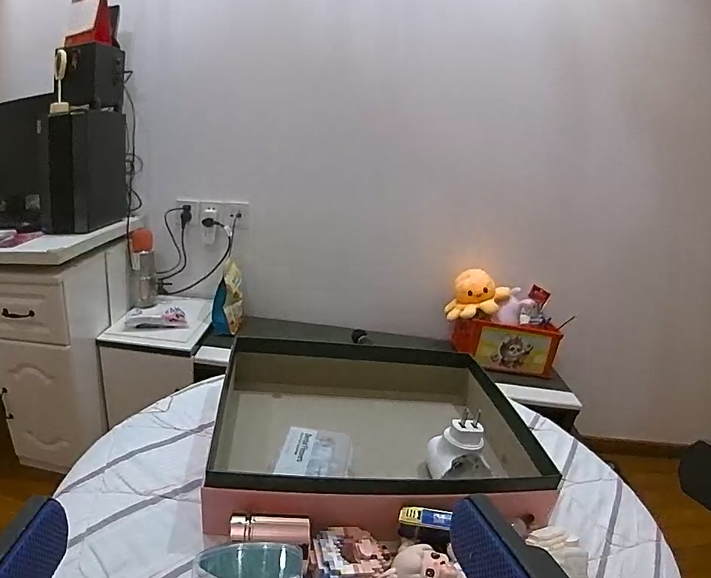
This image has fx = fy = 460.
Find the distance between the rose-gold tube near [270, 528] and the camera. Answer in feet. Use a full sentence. The camera is separated from the rose-gold tube near [270, 528] by 0.8 feet.
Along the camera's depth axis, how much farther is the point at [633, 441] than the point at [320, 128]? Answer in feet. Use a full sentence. The extra depth of the point at [633, 441] over the point at [320, 128] is 1.1 feet.
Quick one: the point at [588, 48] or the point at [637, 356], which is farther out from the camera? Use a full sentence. In this photo, of the point at [637, 356] and the point at [588, 48], the more distant one is the point at [637, 356].
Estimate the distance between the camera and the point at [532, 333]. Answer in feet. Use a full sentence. The distance from the camera to the point at [532, 333] comes out to 4.5 feet.
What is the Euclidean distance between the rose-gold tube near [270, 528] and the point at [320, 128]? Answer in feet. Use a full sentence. Taking depth into account, the rose-gold tube near [270, 528] and the point at [320, 128] are 4.4 feet apart.
